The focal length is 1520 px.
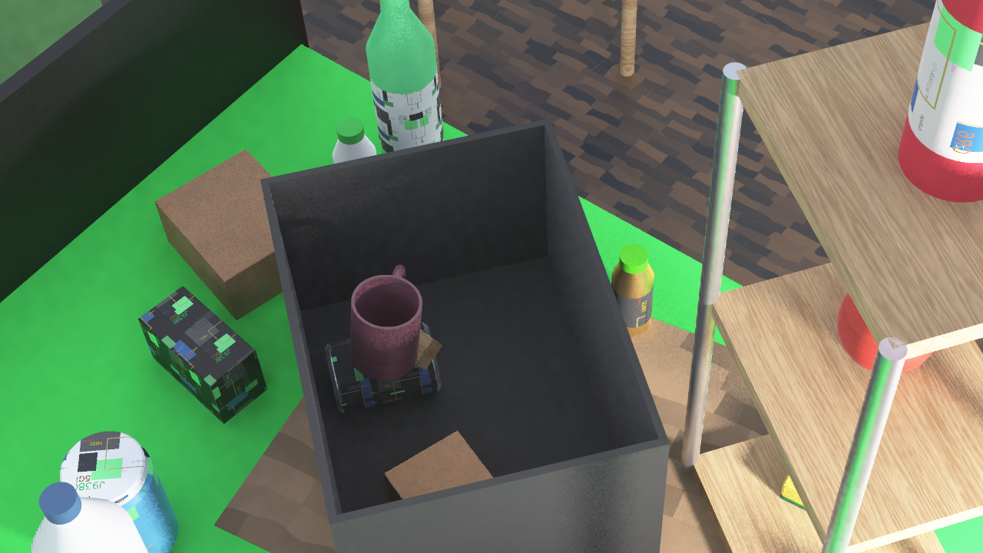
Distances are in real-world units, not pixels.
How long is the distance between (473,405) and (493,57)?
1528mm

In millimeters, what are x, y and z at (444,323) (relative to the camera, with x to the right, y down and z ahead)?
(-52, 52, 1667)

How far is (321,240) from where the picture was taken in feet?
5.255

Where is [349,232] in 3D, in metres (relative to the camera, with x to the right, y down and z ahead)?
(-0.150, -0.047, 1.602)

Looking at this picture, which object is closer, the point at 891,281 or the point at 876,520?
the point at 891,281

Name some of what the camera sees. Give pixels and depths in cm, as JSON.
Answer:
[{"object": "box", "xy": [226, 233], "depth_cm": 167.1}, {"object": "mug", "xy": [385, 309], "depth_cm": 151.1}]

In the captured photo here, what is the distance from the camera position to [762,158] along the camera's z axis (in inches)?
111.18

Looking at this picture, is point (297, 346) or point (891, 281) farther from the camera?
point (297, 346)

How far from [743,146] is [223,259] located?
143.9 centimetres

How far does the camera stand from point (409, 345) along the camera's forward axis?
4.810 feet

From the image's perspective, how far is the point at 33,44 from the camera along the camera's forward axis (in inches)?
95.80

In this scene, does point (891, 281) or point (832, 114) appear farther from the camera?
point (832, 114)

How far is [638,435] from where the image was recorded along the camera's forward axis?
4.612 feet

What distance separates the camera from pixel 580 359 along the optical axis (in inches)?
64.19

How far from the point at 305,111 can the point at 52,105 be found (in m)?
0.345

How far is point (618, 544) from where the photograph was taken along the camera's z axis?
1.438 meters

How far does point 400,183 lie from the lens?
156.2cm

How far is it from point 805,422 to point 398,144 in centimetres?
68.5
